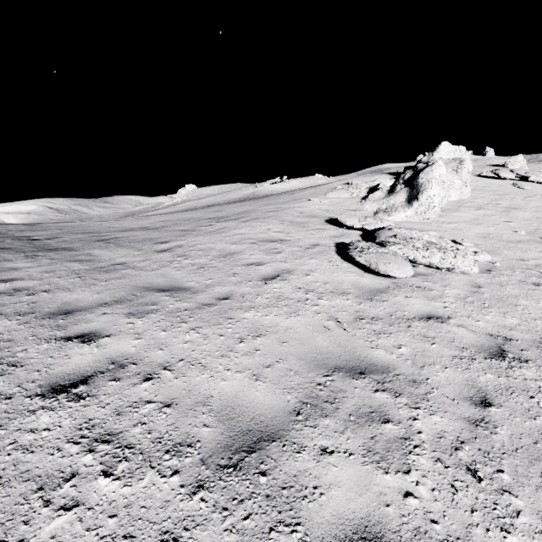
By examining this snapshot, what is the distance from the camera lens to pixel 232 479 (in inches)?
89.1

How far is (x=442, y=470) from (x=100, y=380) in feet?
12.0

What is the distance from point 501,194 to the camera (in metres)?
15.2

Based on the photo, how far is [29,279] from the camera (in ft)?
21.0

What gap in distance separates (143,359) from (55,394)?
36.6 inches

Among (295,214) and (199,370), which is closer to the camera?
(199,370)

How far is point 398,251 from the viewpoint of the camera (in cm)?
733

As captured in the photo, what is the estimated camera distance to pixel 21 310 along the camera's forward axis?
4852 mm

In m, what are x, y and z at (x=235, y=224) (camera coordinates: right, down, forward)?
(-1.48, -1.90, 11.16)

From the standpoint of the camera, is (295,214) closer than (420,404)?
No

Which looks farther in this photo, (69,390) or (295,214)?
(295,214)

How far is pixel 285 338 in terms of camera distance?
4.16 metres

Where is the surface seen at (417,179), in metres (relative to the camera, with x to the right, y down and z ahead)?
(6.48, -4.08, 12.02)

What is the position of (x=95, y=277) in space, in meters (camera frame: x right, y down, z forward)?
(-4.24, 0.15, 6.54)

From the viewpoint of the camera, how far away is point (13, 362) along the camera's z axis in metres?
3.48

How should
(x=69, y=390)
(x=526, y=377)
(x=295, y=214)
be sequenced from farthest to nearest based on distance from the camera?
(x=295, y=214) → (x=526, y=377) → (x=69, y=390)

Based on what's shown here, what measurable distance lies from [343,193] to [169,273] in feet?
38.8

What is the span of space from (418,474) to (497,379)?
6.81 feet

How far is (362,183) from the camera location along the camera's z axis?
17.2m

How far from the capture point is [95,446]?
8.09ft

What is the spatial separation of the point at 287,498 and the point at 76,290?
5.77m

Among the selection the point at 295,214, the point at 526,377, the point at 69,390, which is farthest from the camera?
the point at 295,214

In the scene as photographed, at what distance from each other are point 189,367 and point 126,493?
1.44 m
